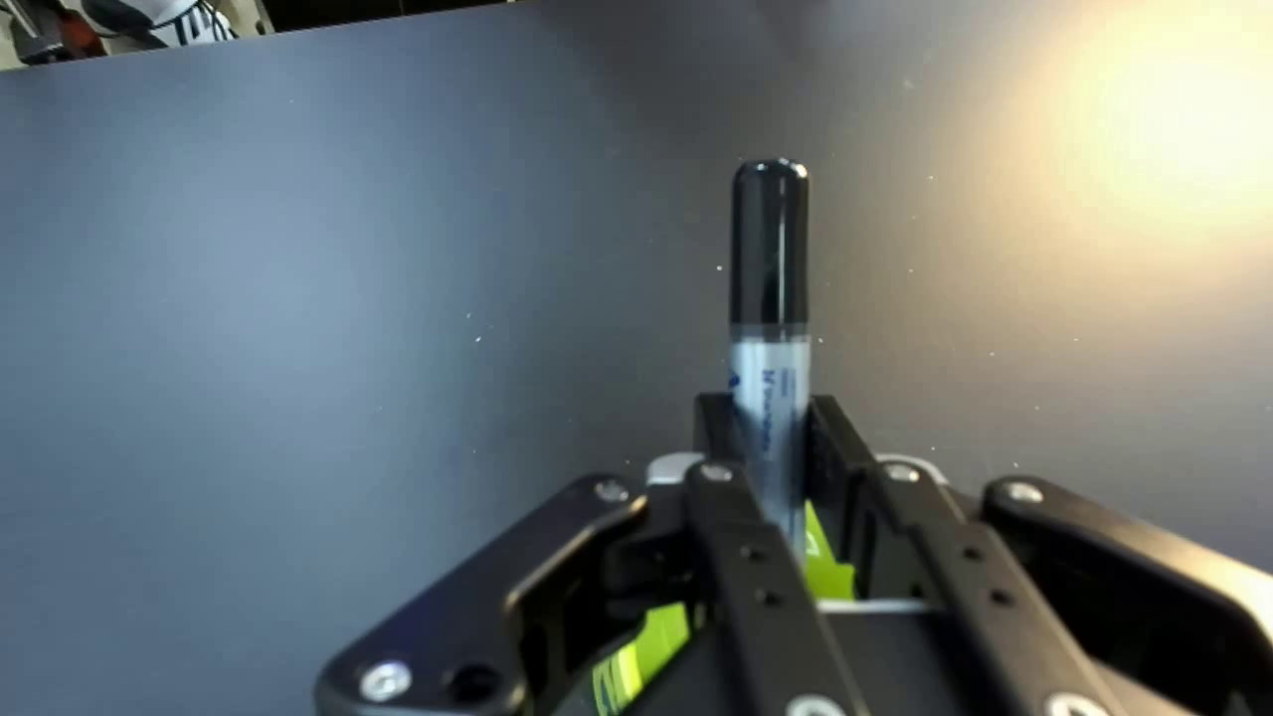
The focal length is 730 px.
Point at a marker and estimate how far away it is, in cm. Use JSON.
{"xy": [771, 182], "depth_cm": 15.8}
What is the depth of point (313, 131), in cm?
36.0
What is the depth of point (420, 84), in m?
0.385
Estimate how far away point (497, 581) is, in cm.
9.8
